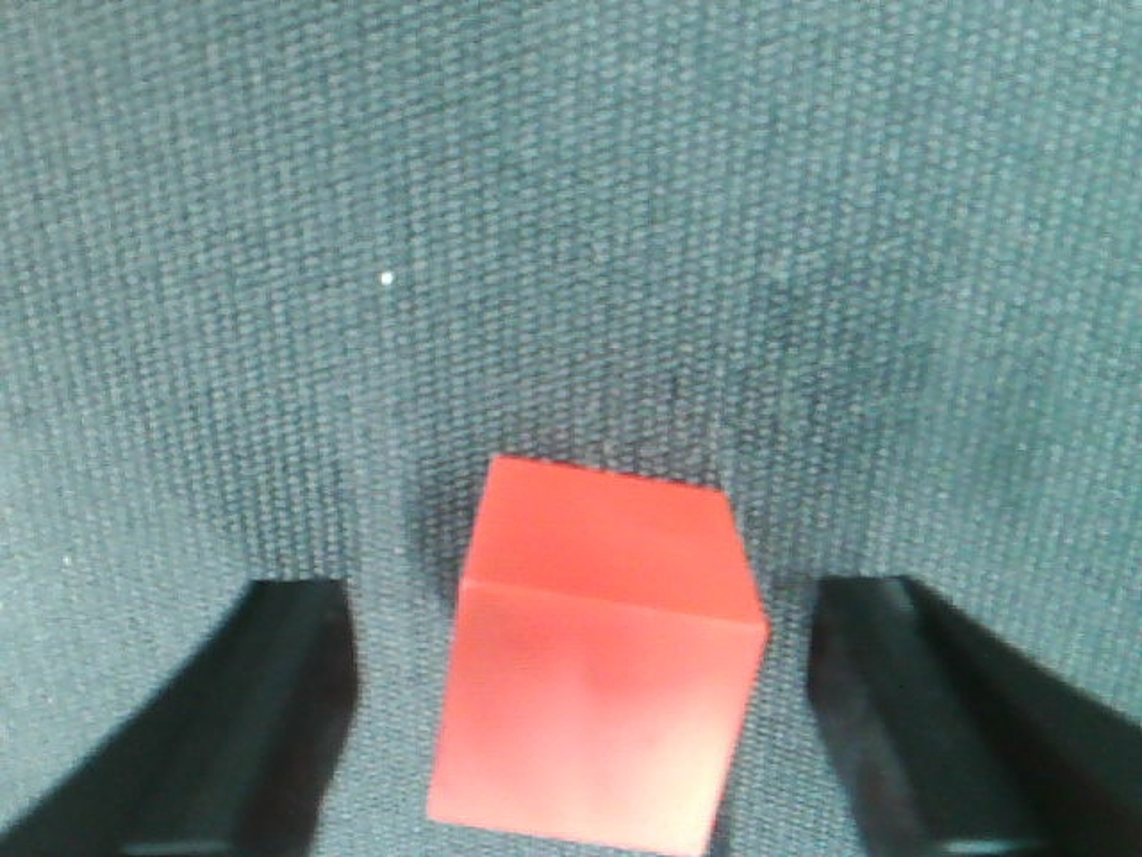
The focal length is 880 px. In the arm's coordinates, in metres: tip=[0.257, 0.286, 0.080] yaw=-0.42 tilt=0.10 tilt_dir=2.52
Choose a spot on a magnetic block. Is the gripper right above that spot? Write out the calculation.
Magnetic block: at (598, 670)
Spot straight below the gripper: (570, 620)
Offset right in the picture ≈ 0.005 m
Offset up in the picture ≈ 0.007 m, after correcting for the viewing angle (in raw pixels, the point is below the landing spot)
Picture right, in the arm's axes = (cos(yaw), sin(yaw)) = (cos(-0.42), sin(-0.42)) = (0.913, -0.408)
Picture up, in the arm's axes = (-sin(yaw), cos(yaw)) = (0.408, 0.913)
Move = offset right × picture right + offset up × picture up = 0.005 × (0.913, -0.408) + 0.007 × (0.408, 0.913) = (0.007, 0.004) m
New position = tip + move = (0.257, 0.286) + (0.007, 0.004) = (0.264, 0.290) m
Length of the move = √(0.007² + 0.004²) = 0.008 m
Lined up (within 0.02 m)? 0.008 < 0.02, so yes
